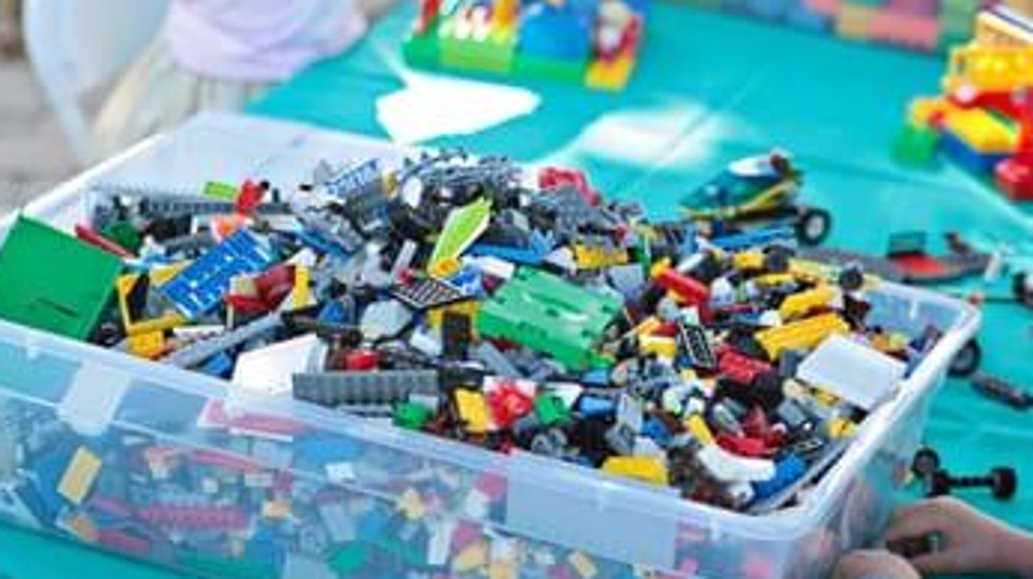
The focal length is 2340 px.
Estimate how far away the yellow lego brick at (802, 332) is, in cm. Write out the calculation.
Opposite edges: (762, 347), (846, 323)
True span: about 6.5 cm
Span in the image = sqrt((846 - 762)^2 + (347 - 323)^2) = 87 px
Depth = focal length * true span / span in the image = 2340 * 6.5 / 87 = 174.8 cm
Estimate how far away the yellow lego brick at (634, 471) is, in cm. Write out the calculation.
Opposite edges: (603, 463), (669, 478)
True span: about 4.5 cm
Span in the image = sqrt((669 - 603)^2 + (478 - 463)^2) = 68 px
Depth = focal length * true span / span in the image = 2340 * 4.5 / 68 = 154.9 cm
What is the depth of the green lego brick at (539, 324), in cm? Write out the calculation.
Opposite edges: (489, 294), (609, 339)
True span: about 9.3 cm
Span in the image = sqrt((609 - 489)^2 + (339 - 294)^2) = 128 px
Depth = focal length * true span / span in the image = 2340 * 9.3 / 128 = 170.0 cm
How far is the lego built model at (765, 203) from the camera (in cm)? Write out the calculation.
Opposite edges: (682, 199), (832, 219)
True span: about 14.7 cm
Span in the image = sqrt((832 - 682)^2 + (219 - 199)^2) = 151 px
Depth = focal length * true span / span in the image = 2340 * 14.7 / 151 = 227.8 cm
